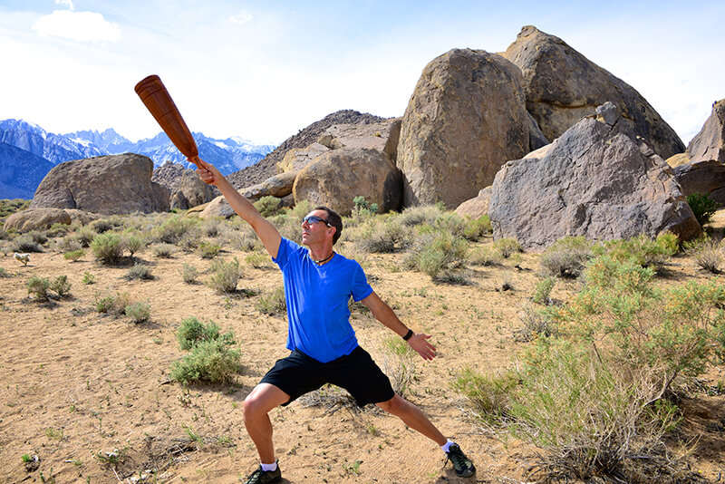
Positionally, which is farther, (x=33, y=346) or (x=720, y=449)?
(x=33, y=346)

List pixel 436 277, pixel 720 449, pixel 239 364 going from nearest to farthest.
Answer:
pixel 720 449
pixel 239 364
pixel 436 277

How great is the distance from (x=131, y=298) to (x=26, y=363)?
7.01 ft

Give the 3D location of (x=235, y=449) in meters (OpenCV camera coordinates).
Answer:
(-0.99, 1.61, 3.16)

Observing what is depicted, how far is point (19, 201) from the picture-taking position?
34.3 metres

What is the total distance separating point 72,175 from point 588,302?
102 ft

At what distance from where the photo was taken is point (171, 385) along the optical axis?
4215 millimetres

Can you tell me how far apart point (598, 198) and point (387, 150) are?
40.4 ft

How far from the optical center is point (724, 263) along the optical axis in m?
6.84

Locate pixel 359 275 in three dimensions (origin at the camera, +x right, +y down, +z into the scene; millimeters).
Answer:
(-20, 219, 2613)

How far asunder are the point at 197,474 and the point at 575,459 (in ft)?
8.26

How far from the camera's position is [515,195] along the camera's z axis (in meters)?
9.77

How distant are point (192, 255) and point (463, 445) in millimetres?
9552

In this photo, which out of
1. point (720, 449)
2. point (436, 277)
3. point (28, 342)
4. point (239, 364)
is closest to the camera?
point (720, 449)

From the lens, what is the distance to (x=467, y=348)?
4809 millimetres

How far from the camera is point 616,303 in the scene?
334 cm

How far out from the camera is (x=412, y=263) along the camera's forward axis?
8.23 metres

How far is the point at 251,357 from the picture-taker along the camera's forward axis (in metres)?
4.84

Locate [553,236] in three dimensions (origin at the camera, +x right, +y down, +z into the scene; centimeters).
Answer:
(415, -13, 884)

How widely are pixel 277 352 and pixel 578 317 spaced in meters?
3.34

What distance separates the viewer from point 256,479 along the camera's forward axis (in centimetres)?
264

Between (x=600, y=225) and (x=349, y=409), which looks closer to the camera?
(x=349, y=409)

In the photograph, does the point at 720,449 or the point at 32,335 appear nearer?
the point at 720,449
